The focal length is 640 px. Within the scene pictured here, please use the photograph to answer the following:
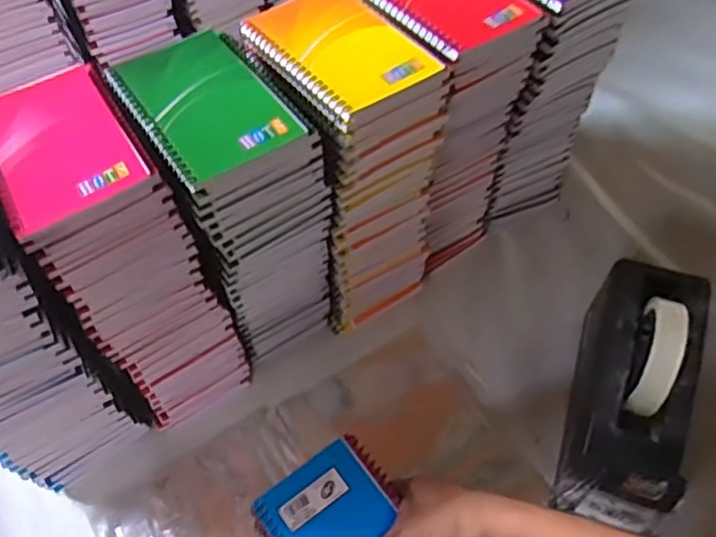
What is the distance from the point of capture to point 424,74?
0.439 meters

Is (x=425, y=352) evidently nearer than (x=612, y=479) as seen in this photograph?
No

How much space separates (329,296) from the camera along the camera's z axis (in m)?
0.579

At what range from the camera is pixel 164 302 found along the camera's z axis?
1.473 feet

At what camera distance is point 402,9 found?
47.3 cm

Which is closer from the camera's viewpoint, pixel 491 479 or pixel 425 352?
pixel 491 479

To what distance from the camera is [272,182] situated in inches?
16.36

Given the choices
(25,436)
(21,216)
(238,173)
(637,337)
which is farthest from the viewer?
(637,337)

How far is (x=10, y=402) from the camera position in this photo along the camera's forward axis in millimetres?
411

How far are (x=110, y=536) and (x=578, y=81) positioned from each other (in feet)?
1.777

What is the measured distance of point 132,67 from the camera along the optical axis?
43.5 cm

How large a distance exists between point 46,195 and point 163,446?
267mm

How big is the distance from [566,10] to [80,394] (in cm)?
45.0

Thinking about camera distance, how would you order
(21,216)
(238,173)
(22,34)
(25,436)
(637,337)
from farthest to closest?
(22,34)
(637,337)
(25,436)
(238,173)
(21,216)

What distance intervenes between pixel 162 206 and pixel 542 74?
0.321 metres

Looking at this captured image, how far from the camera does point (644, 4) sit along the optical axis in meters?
0.972

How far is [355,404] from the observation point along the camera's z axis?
0.610 meters

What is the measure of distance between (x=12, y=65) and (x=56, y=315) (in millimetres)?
308

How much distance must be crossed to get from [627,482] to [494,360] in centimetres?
17.4

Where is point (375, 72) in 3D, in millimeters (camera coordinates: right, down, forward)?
(11, -127, 429)

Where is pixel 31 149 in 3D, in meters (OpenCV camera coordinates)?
(-0.199, -0.072, 0.382)

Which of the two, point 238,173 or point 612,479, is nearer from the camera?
point 238,173

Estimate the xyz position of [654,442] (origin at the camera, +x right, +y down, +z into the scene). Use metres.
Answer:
(0.216, 0.128, 0.473)
